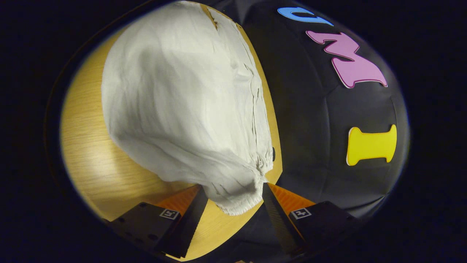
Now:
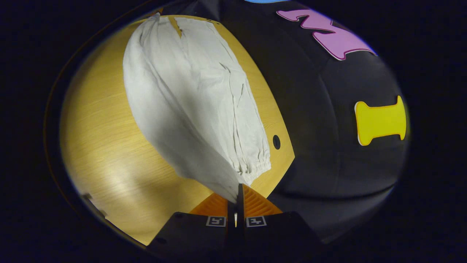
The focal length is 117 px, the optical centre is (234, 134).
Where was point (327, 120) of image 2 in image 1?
[319, 139]
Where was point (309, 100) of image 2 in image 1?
[308, 120]
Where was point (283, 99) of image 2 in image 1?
[285, 116]
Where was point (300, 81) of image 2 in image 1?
[304, 102]
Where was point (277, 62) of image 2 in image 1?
[288, 81]
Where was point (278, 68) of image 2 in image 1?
[288, 87]
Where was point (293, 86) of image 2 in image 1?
[297, 105]
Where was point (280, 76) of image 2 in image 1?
[288, 94]
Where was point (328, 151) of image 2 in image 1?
[315, 166]
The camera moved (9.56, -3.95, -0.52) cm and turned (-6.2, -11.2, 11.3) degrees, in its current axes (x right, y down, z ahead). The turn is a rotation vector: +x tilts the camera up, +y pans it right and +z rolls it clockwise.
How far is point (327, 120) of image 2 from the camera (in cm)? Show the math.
In image 1: (319, 139)
Lens distortion: too large to triangulate
Depth by eye ~ 34.8 cm
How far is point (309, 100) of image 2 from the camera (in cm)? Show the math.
In image 1: (308, 120)
Lens distortion: too large to triangulate
Depth by eye ~ 37.4 cm
